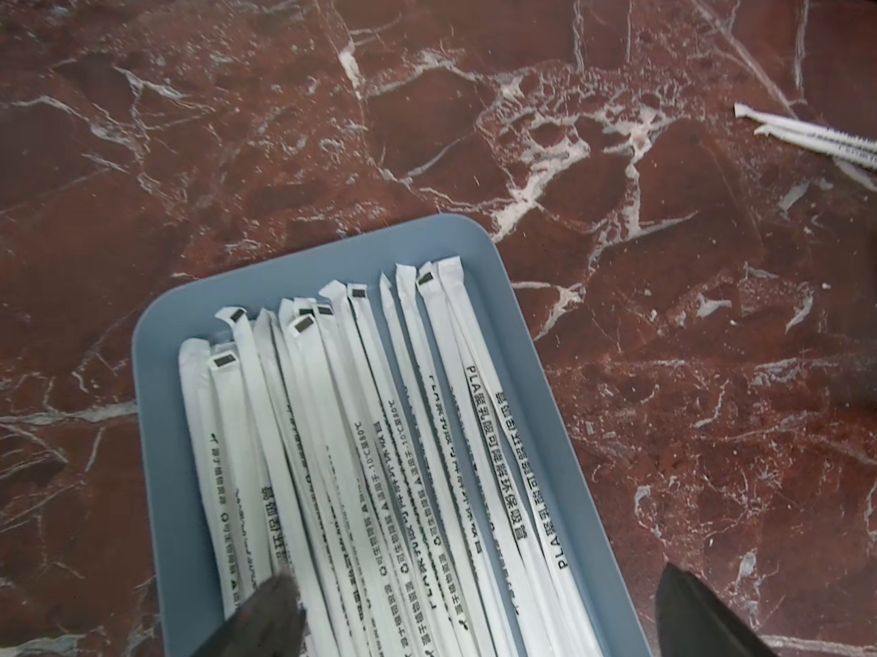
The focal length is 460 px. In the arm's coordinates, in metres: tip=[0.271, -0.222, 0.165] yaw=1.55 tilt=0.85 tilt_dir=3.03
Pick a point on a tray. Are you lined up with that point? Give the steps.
Tray: at (355, 259)
Spot straight below the gripper: (448, 554)
Error right in the picture ≈ -0.056 m
Error up in the picture ≈ 0.142 m
Picture right, in the arm's axes = (cos(yaw), sin(yaw)) = (cos(1.55), sin(1.55)) = (0.021, 1.000)
Picture up, in the arm's axes = (-sin(yaw), cos(yaw)) = (-1.000, 0.021)
Move = error right · picture right + error up · picture up = -0.056 · (0.021, 1.000) + 0.142 · (-1.000, 0.021) = (-0.143, -0.053) m
Goal = tip + move = (0.271, -0.222) + (-0.143, -0.053) = (0.128, -0.275) m
Distance to move = √((-0.143)² + (-0.053)²) = 0.153 m
Lined up (within 0.02 m)? 0.153 ≥ 0.02, so no
